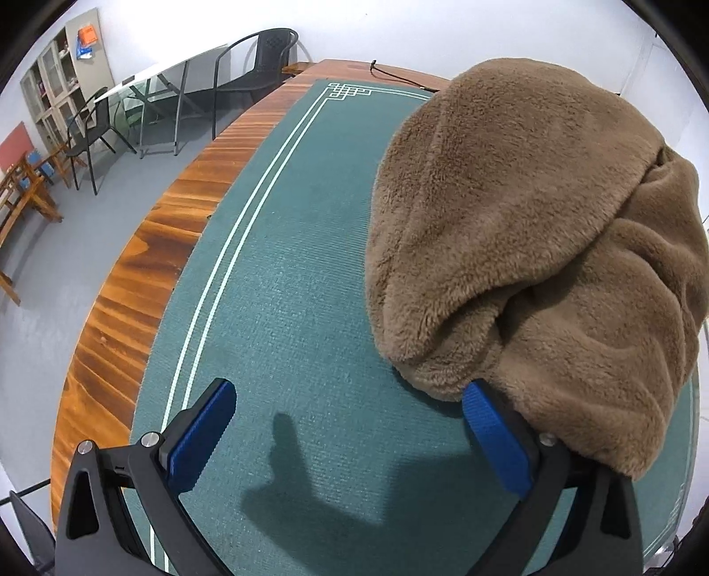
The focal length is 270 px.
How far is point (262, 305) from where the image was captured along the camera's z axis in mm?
161

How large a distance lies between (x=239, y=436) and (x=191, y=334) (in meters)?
0.070

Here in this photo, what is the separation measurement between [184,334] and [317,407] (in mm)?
95

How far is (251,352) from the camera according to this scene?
14.6 centimetres

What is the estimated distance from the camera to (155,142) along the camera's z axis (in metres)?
1.493

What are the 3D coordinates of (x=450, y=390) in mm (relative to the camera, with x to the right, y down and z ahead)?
(46, 40, 112)

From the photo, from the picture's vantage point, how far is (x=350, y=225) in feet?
0.647

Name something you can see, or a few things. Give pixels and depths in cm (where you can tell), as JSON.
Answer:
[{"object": "wood table", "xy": [132, 284], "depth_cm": 16.4}, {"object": "green mat", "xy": [289, 289], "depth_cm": 16.9}, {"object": "glass table", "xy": [165, 75]}]

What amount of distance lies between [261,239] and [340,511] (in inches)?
7.15

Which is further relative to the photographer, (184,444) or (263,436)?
(263,436)

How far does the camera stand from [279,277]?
0.173 m

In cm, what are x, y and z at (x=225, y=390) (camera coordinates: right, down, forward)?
(-5.2, 3.8, 10.1)

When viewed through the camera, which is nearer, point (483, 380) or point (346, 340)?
point (483, 380)

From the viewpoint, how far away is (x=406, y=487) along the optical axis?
11.4cm

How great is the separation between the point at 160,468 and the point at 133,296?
0.163 meters

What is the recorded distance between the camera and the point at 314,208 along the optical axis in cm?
20.5

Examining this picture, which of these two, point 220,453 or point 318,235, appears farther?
point 318,235

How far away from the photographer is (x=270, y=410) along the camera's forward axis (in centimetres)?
13.1
